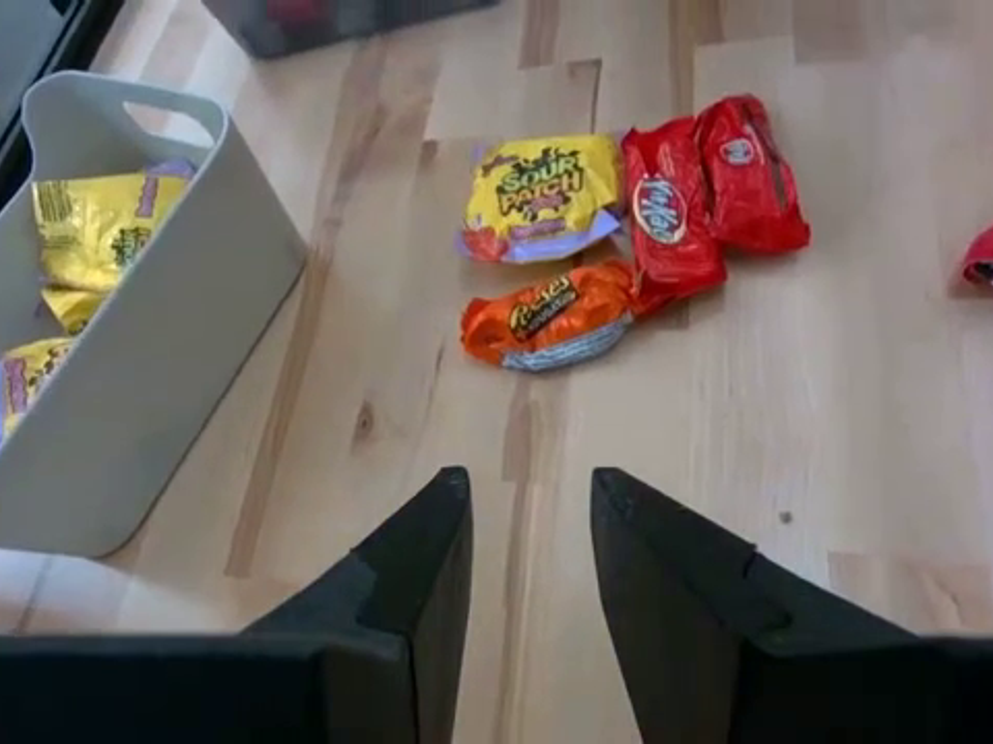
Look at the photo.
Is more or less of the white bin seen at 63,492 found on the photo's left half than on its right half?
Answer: more
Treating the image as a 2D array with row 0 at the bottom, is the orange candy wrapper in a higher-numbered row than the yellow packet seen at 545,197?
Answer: no
